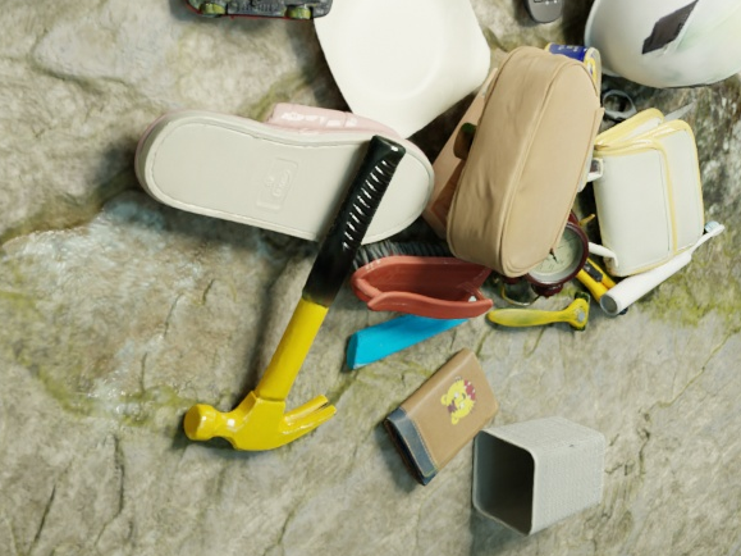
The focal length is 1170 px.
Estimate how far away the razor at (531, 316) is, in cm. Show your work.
Edges: (486, 313), (588, 313)
Real size across the line of sight ≈ 10.6 cm
Apparent size = 588 − 486 = 102 px
Distance from the camera = focal length × real size / apparent size = 1170 × 10.6 / 102 = 121.6 cm
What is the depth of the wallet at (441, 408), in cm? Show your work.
Edges: (401, 454), (486, 378)
Real size across the line of sight ≈ 11.3 cm
Apparent size = √((486 − 401)² + (454 − 378)²) = 114 px
Distance from the camera = focal length × real size / apparent size = 1170 × 11.3 / 114 = 116.0 cm
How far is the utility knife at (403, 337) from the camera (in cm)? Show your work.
Edges: (345, 369), (464, 318)
Real size across the line of sight ≈ 12.5 cm
Apparent size = √((464 − 345)² + (369 − 318)²) = 129 px
Distance from the camera = focal length × real size / apparent size = 1170 × 12.5 / 129 = 113.4 cm
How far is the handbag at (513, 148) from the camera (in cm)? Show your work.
Edges: (590, 50), (515, 277)
Real size across the line of sight ≈ 22.0 cm
Apparent size = √((590 − 515)² + (277 − 50)²) = 239 px
Distance from the camera = focal length × real size / apparent size = 1170 × 22.0 / 239 = 107.7 cm
